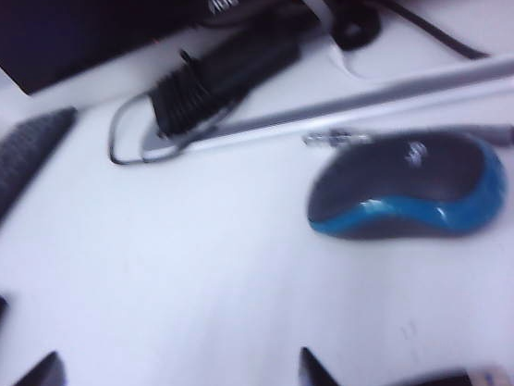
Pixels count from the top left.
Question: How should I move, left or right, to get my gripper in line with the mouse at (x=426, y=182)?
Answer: right

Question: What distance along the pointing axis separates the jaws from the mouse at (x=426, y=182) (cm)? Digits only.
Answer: 10.7

